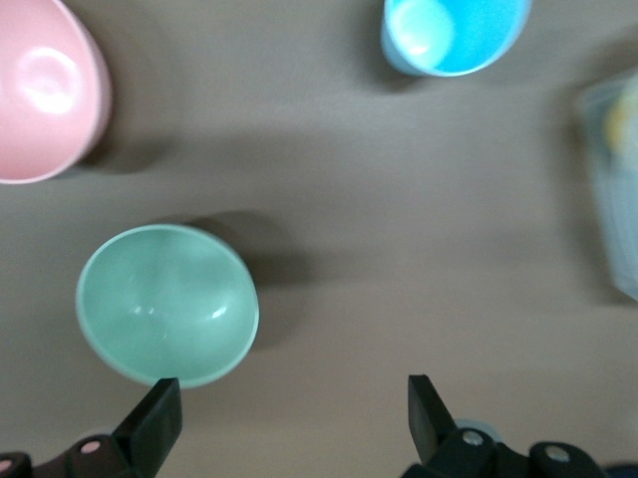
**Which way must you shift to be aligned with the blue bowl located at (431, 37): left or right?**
Right

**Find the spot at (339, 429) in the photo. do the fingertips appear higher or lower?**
Higher

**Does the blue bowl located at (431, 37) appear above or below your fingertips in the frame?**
Above

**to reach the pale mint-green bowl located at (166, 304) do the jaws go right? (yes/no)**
No

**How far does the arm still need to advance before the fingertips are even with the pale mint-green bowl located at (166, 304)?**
18.1cm

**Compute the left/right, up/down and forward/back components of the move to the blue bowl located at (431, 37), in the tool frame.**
Right 9.5cm, up 19.8cm, forward 14.8cm

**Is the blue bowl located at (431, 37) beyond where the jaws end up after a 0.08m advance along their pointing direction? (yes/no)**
Yes

